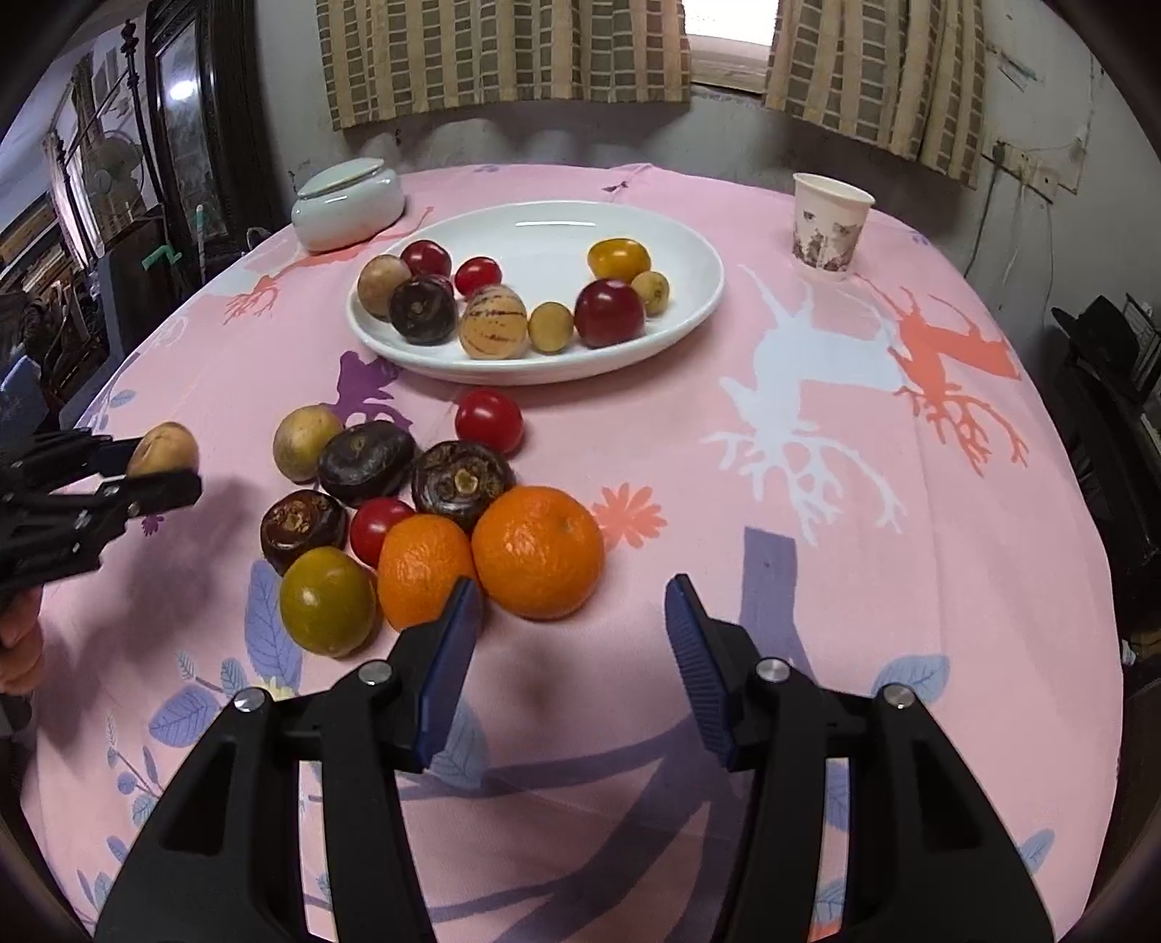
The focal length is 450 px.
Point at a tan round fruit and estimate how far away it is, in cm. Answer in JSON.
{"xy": [550, 326], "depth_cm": 23.2}
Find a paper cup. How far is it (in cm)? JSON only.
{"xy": [832, 211], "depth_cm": 26.4}
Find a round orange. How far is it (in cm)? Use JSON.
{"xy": [425, 555], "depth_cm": 13.5}
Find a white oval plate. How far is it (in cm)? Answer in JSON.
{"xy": [538, 244], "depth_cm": 34.2}
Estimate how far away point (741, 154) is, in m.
0.743
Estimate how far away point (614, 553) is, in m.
0.176
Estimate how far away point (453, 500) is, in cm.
17.3
